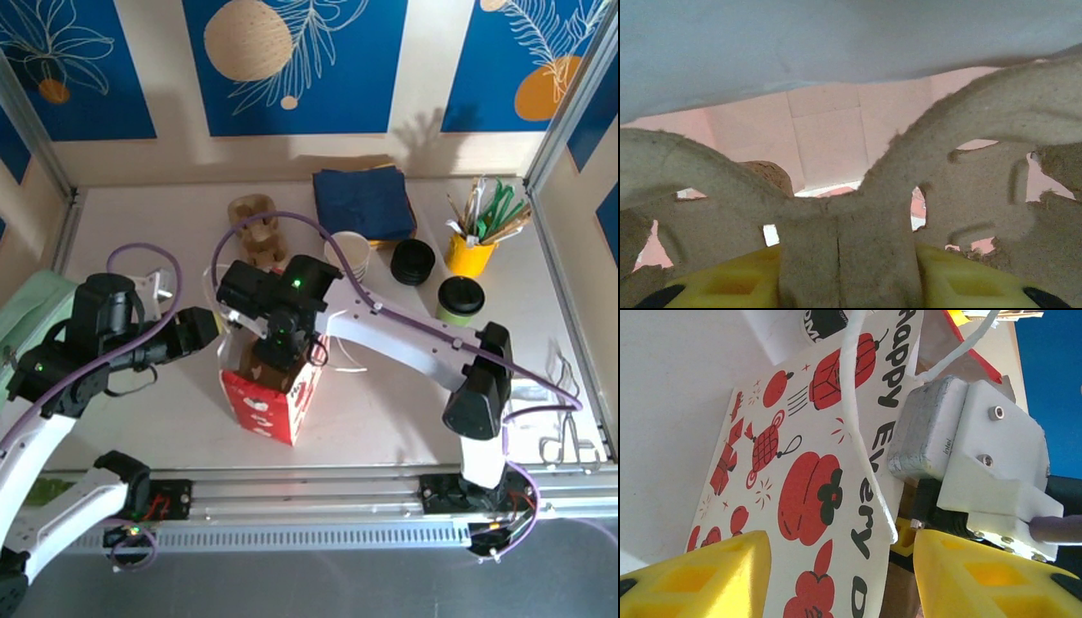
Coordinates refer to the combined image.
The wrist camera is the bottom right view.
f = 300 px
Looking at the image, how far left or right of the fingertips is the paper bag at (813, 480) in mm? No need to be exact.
15 millimeters to the left.
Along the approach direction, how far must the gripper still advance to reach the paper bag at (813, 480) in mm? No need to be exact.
Approx. 67 millimeters.
